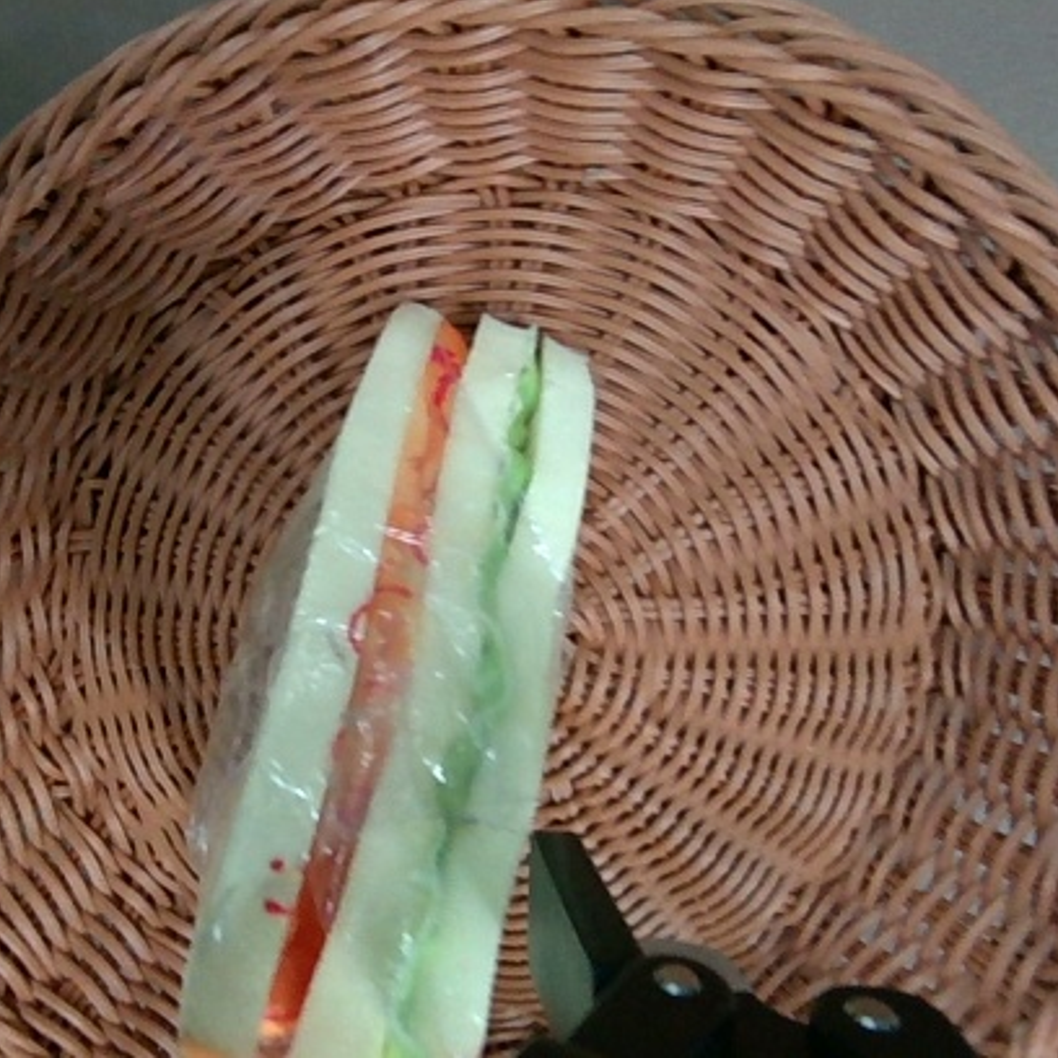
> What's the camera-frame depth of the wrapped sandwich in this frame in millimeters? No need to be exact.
174 mm
